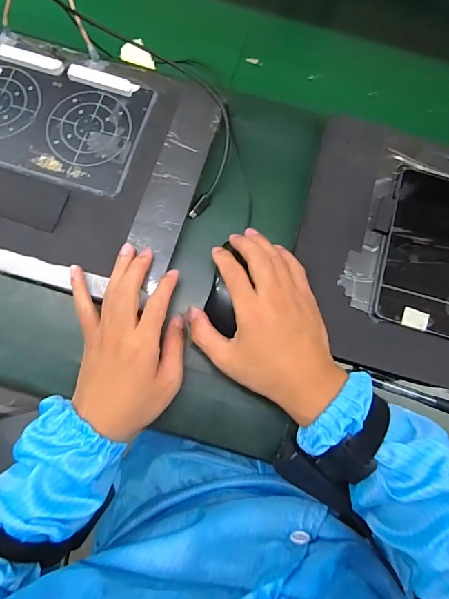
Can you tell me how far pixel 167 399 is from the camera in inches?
14.42

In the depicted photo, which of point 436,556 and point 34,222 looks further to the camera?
point 34,222

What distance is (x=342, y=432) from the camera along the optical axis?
0.329 m

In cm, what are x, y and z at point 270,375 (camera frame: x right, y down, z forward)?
(4.0, 6.3, 35.0)

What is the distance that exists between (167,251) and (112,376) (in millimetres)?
131

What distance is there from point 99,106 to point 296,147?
0.226m

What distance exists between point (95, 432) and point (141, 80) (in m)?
0.363

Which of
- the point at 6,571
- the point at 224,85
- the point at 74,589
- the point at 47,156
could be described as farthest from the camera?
the point at 224,85

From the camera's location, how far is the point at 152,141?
400 millimetres

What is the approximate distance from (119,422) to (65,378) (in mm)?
93

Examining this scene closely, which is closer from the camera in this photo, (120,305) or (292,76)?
(120,305)

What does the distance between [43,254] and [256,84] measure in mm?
321

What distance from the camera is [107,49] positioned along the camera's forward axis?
43.9cm

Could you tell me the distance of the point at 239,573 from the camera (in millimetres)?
380

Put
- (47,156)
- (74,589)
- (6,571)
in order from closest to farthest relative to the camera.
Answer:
1. (74,589)
2. (6,571)
3. (47,156)

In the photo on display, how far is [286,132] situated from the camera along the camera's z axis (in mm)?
439

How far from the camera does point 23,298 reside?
39.9 cm

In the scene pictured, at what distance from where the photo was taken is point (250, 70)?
460 millimetres

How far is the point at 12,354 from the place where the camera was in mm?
398

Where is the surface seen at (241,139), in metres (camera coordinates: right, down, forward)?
(0.021, -0.192, 0.441)

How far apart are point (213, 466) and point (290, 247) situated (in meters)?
0.302

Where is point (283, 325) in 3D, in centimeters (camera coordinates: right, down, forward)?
(5.2, 2.0, 34.8)
